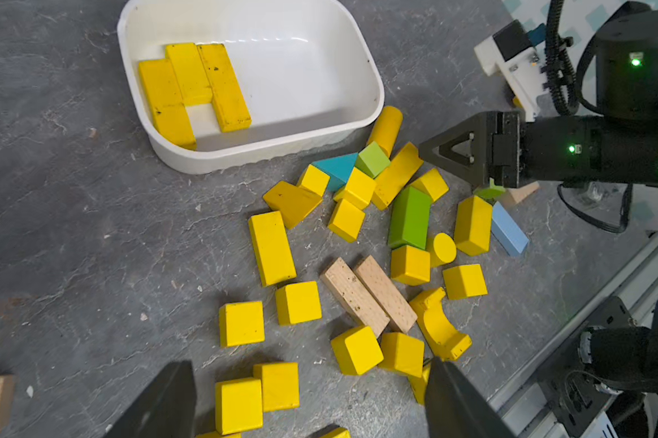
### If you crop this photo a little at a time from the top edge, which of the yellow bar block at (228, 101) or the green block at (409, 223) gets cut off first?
The yellow bar block

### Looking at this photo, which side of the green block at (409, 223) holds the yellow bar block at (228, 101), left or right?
Left

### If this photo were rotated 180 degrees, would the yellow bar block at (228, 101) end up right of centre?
Yes

